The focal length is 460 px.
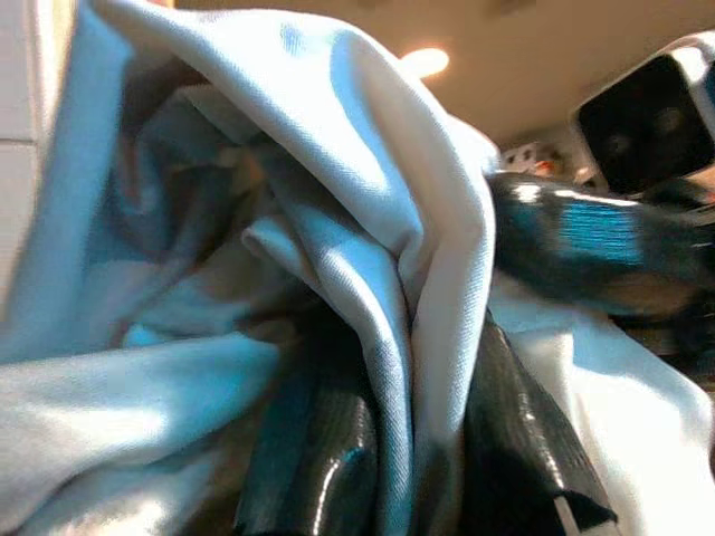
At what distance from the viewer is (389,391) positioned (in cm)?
6.3

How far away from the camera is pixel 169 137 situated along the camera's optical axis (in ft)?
0.25

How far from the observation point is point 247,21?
0.07 meters

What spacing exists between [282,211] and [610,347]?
7.5cm

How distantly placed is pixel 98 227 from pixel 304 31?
0.155 feet

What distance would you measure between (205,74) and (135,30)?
0.50 inches

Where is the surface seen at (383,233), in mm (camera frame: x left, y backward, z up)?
(-4, -71, 5)

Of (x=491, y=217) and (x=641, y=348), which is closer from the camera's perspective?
(x=491, y=217)

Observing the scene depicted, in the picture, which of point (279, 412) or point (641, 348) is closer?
point (279, 412)

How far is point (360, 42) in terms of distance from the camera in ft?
0.24

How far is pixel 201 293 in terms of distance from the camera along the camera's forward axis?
3.35 inches

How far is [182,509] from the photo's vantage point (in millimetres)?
73

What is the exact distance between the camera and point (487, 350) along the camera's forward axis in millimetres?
68

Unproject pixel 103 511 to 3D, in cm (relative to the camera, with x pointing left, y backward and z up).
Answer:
(3.8, -6.7, -3.6)

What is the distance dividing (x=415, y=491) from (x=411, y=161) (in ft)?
0.16

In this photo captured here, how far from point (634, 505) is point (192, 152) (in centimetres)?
9.6

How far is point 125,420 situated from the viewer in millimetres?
68

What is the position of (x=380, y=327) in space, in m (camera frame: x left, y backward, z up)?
(-0.003, -0.064, -0.008)

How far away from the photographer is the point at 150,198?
3.25 inches

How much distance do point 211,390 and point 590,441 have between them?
68mm
